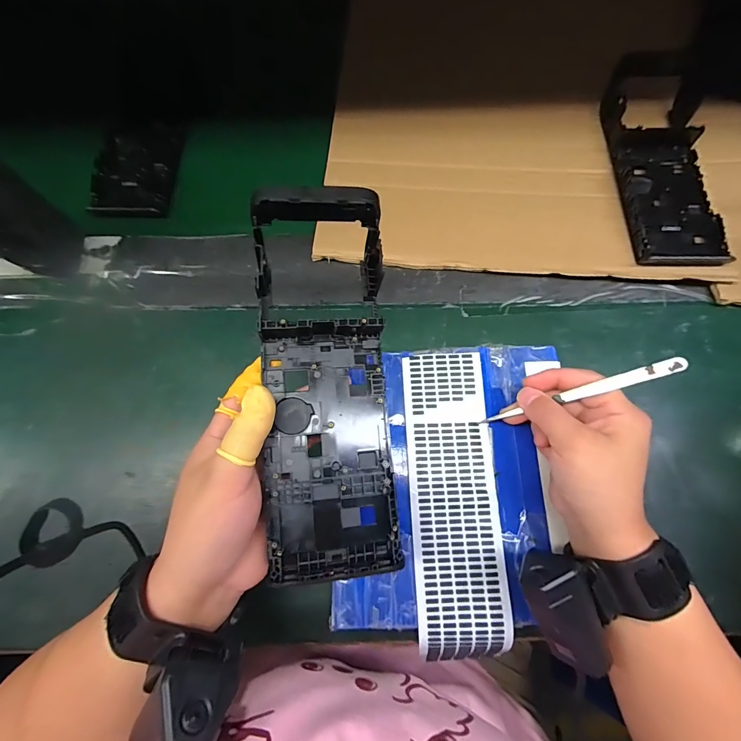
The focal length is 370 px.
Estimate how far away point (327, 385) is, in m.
0.201
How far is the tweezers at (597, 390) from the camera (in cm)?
25.8
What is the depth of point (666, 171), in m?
0.337
